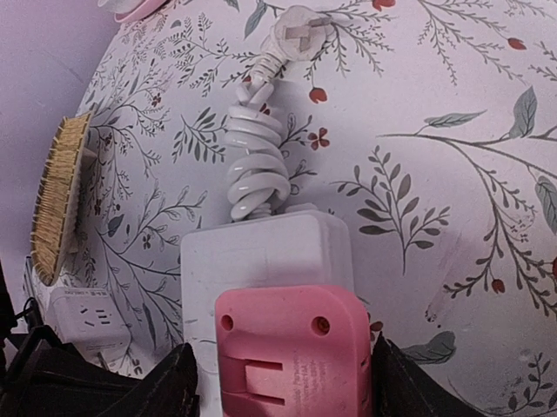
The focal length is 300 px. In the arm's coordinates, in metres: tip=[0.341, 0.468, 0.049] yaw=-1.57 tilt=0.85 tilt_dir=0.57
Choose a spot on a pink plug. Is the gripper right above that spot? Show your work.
Pink plug: at (291, 356)
Spot straight below the gripper: (283, 358)
Gap right in the picture ~ 0.008 m
Gap up in the picture ~ 0.003 m
Picture right, in the arm's axes = (cos(yaw), sin(yaw)) = (cos(-1.57), sin(-1.57)) = (0.001, -1.000)
Picture up, in the arm's axes = (-sin(yaw), cos(yaw)) = (1.000, 0.001)
Move = gap right * picture right + gap up * picture up = 0.008 * (0.001, -1.000) + 0.003 * (1.000, 0.001) = (0.003, -0.008) m
Target = tip + move = (0.341, 0.468) + (0.003, -0.008) = (0.344, 0.460) m
Distance to move = sqrt(0.003**2 + (-0.008)**2) = 0.009 m
Lined up (within 0.02 m)? 0.009 < 0.02, so yes
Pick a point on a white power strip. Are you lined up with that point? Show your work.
White power strip: at (262, 252)
Spot straight below the gripper: (283, 358)
Gap right in the picture ~ -0.013 m
Gap up in the picture ~ 0.039 m
Picture right, in the arm's axes = (cos(yaw), sin(yaw)) = (cos(-1.57), sin(-1.57)) = (0.001, -1.000)
Picture up, in the arm's axes = (-sin(yaw), cos(yaw)) = (1.000, 0.001)
Move = gap right * picture right + gap up * picture up = -0.013 * (0.001, -1.000) + 0.039 * (1.000, 0.001) = (0.039, 0.013) m
Target = tip + move = (0.341, 0.468) + (0.039, 0.013) = (0.380, 0.481) m
Distance to move = sqrt(0.039**2 + 0.013**2) = 0.041 m
Lined up (within 0.02 m)? 0.041 >= 0.02, so no
